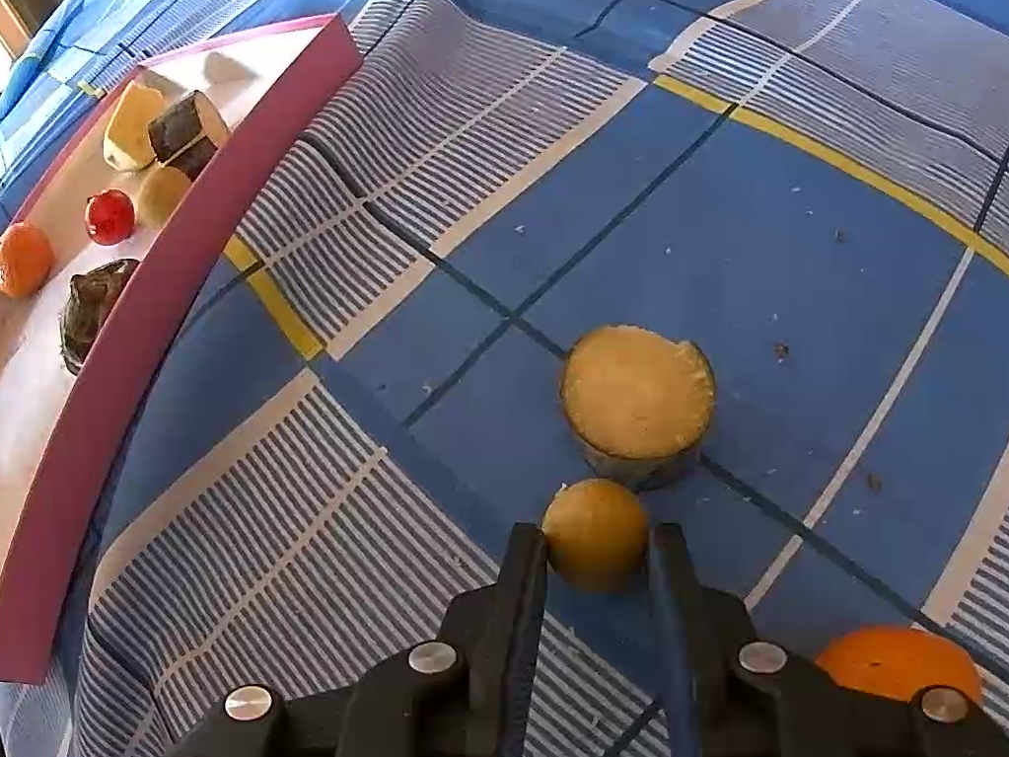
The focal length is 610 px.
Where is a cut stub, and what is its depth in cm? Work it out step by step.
Location: (637, 396)
Endpoints: (560, 386), (707, 428)
Size in pixels = √((707 - 560)² + (428 - 386)²) = 153 px
Physical size ≈ 3.3 cm
Depth = focal length × physical size / size in pixels = 610 × 3.3 / 153 = 13.2 cm
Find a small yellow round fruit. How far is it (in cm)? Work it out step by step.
Location: (594, 525)
Endpoints: (583, 480), (612, 589)
Size in pixels = √((612 - 583)² + (589 - 480)²) = 113 px
Physical size ≈ 2.4 cm
Depth = focal length × physical size / size in pixels = 610 × 2.4 / 113 = 13.0 cm
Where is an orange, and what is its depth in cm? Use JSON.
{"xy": [895, 663], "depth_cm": 9.1}
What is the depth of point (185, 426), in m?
0.146
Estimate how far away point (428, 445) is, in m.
0.154
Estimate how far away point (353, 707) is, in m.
0.064
